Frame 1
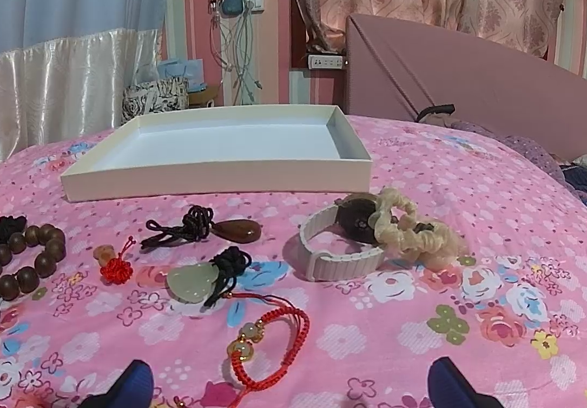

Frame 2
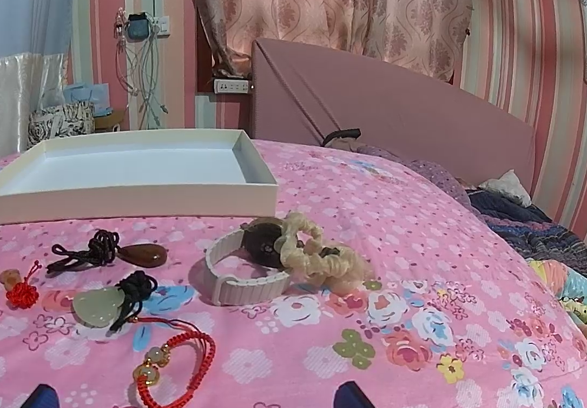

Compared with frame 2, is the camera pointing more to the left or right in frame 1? Left
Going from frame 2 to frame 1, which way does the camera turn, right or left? Left
